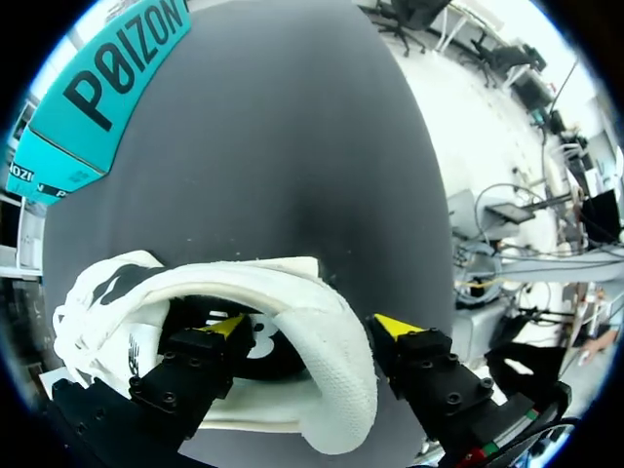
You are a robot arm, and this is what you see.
Prompt: Judging by depth only, is pixel 183,102 nearer to the viewer than the padded heel collar seen at 327,351? (yes/no)
Response: No.

Prompt: How much larger is the depth of pixel 235,186 than that of pixel 400,329?
Response: 7.3 centimetres.

Prompt: When you look at this photo, can you tell me which of the two, pixel 430,158 or pixel 188,351, is positioned farther away from the camera that took it?
Response: Pixel 430,158.

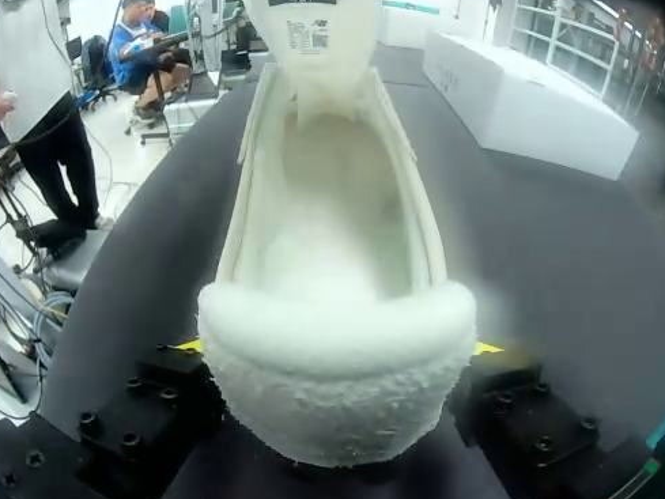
Prompt: Judging by depth only, is pixel 151,75 nearer to the viewer than pixel 146,358? (yes/no)
Response: No.

Prompt: How much larger is the depth of pixel 169,110 than that of pixel 158,393?
Response: 146.6 centimetres.

Prompt: When you look at this photo, can you tell me which of the two, pixel 235,41 or pixel 435,382, is positioned farther away from the camera that took it?
Response: Pixel 235,41.

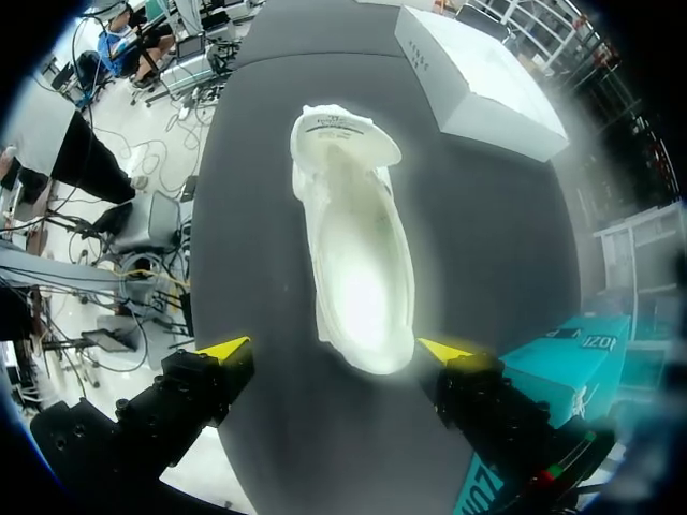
Prompt: Judging by depth only, is pixel 154,271 nearer to the viewer than pixel 242,178? (yes/no)
Response: No.

Prompt: How much larger is the depth of pixel 435,128 than that of pixel 287,289?
Response: 4.2 centimetres.

Prompt: When you look at this photo, can you tell me which of the two, pixel 309,141 or pixel 204,150, is positioned farther away from the camera that took it?
Response: Pixel 204,150.

